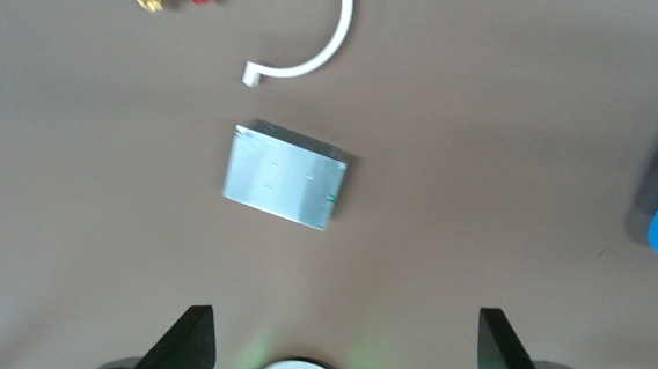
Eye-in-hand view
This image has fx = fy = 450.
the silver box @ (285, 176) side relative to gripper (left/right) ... left
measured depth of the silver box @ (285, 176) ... 52.7 cm
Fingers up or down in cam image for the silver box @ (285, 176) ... up
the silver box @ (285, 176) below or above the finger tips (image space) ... above
